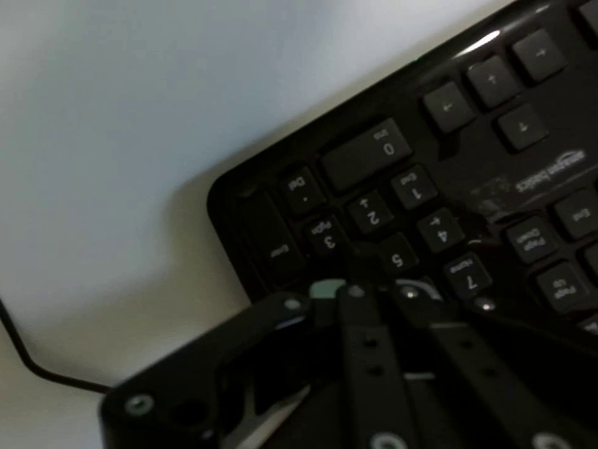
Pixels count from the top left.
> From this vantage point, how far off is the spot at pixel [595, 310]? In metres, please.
0.172
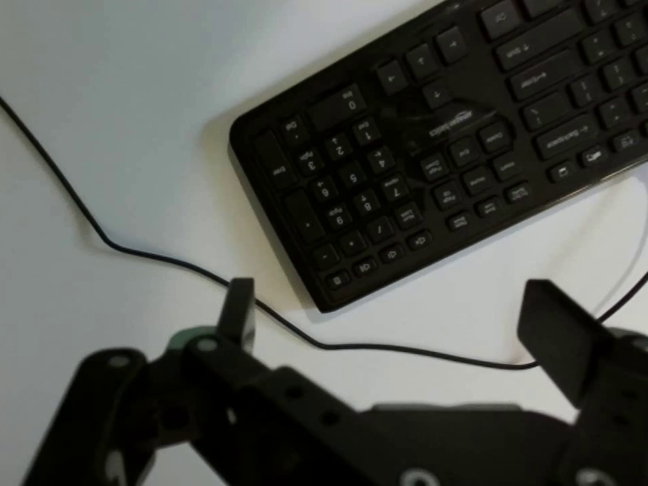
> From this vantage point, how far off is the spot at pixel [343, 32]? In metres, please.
0.301
